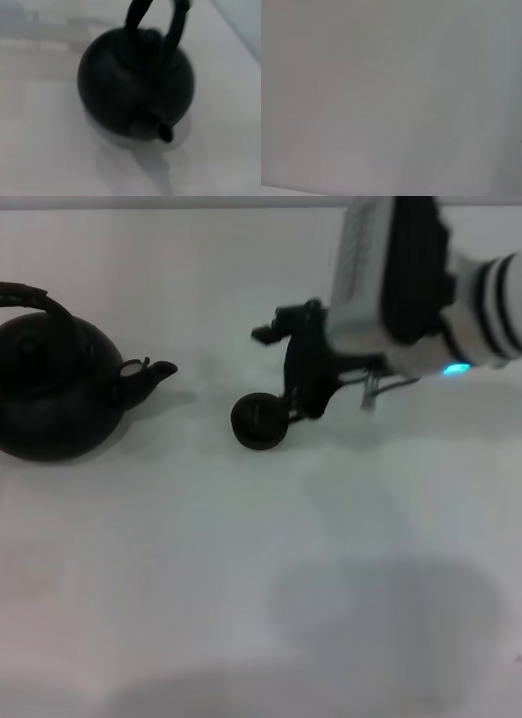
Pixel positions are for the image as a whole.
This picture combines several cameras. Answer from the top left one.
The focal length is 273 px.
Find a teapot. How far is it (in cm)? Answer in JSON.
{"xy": [125, 90], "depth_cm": 26.6}
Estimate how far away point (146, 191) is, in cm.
28.3
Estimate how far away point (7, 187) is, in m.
0.255
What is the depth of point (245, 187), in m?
0.313
